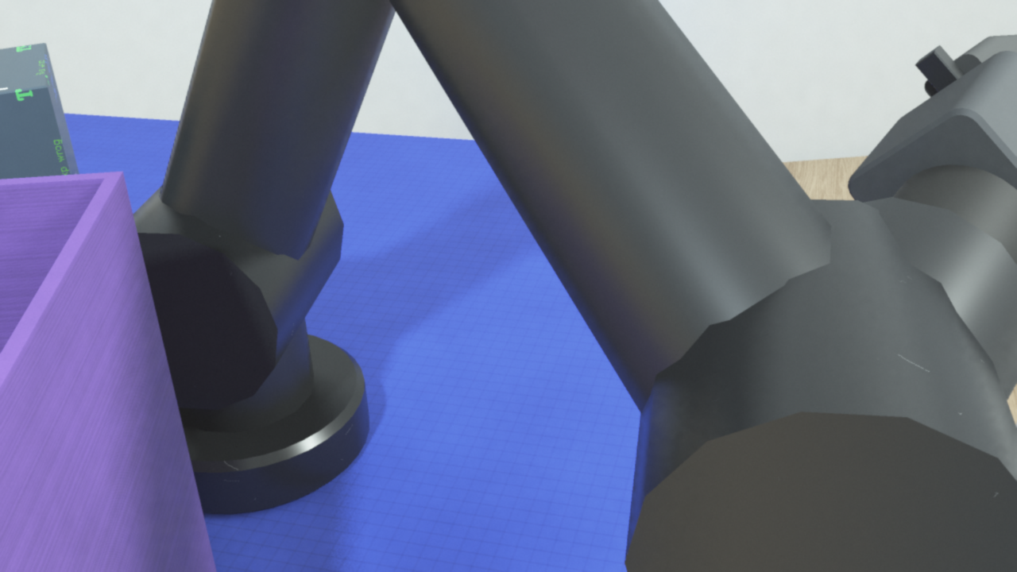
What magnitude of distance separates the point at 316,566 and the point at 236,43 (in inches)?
9.90

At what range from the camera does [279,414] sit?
0.599 meters

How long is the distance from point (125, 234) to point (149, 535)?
11.5 centimetres

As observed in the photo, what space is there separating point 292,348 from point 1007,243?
1.190ft

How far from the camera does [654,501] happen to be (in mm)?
271

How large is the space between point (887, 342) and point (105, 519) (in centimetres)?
26.2

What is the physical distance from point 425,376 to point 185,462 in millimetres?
220

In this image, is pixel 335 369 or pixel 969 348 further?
pixel 335 369

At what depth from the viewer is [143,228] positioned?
52.2cm

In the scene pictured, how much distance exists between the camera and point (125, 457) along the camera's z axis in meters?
0.409

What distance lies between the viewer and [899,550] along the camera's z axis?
0.266 metres

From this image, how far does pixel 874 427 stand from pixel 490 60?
0.171m

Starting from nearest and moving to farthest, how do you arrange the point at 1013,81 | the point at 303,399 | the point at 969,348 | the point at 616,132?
the point at 969,348 < the point at 616,132 < the point at 1013,81 < the point at 303,399

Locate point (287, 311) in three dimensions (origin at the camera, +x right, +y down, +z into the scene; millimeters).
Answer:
(-106, 12, 545)

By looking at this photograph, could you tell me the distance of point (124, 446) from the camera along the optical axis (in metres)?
0.409

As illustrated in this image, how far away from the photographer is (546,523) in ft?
1.879

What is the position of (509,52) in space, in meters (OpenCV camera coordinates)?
(0.000, -0.073, 0.352)

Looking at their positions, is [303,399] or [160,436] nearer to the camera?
[160,436]

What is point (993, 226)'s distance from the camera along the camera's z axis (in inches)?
13.97

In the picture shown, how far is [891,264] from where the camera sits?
0.312 metres

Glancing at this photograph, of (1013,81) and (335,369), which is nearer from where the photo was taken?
(1013,81)

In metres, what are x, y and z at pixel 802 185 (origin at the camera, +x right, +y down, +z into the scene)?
(0.772, -0.264, 2.973)

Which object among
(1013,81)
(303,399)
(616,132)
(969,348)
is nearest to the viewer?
(969,348)
